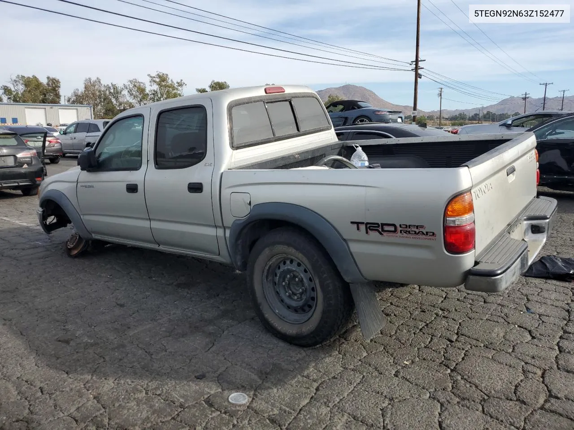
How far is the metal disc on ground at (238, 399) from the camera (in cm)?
290.4
